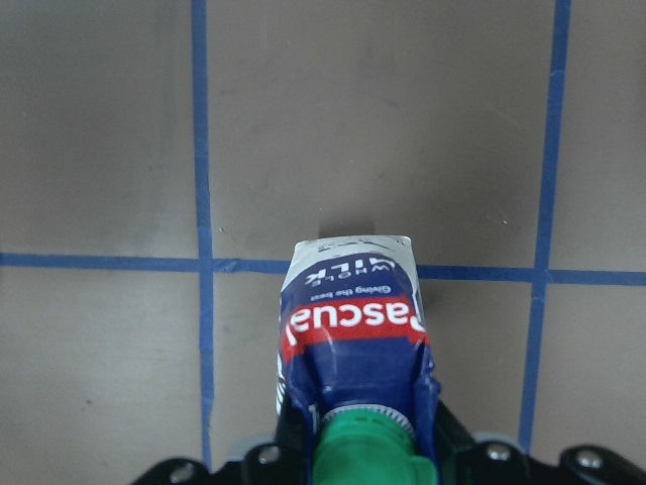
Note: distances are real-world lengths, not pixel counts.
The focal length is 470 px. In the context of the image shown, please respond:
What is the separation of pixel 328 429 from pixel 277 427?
0.014 metres

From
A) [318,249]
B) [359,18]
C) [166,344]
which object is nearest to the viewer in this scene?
[318,249]

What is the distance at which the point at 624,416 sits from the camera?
34.0cm

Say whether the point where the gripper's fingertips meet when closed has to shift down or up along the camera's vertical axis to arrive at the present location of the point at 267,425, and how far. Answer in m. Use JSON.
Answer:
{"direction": "down", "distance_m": 0.081}

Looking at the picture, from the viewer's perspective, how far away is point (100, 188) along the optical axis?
0.329 meters

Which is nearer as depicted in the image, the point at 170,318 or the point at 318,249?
the point at 318,249

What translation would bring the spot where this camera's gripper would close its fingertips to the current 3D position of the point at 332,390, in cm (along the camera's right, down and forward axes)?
(-1.0, -1.7, -2.5)

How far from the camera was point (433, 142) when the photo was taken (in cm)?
31.5

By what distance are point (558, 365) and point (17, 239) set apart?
1.320 ft

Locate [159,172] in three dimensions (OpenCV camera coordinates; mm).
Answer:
(-118, -47, 326)

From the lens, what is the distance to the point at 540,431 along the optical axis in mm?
344

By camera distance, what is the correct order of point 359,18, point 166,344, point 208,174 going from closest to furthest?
point 359,18 → point 208,174 → point 166,344

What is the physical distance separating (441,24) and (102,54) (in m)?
0.227

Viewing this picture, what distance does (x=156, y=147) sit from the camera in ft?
1.060

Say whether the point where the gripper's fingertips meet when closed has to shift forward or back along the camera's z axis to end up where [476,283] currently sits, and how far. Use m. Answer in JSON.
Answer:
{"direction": "forward", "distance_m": 0.169}

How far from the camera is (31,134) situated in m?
0.325

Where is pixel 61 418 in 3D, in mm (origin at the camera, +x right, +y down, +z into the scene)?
(-207, 139, 359)

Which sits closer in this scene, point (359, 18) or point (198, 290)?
point (359, 18)

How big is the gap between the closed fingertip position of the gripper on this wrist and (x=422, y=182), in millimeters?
196

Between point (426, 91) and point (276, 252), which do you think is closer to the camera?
point (426, 91)

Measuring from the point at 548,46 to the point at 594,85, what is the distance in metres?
0.039

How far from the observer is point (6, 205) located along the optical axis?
0.334 m

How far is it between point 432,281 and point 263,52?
0.638ft

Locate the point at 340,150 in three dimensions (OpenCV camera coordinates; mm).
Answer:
(8, -61, 319)

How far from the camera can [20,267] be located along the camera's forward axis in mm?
341

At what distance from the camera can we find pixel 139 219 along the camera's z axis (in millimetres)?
332

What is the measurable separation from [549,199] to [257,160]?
0.201 m
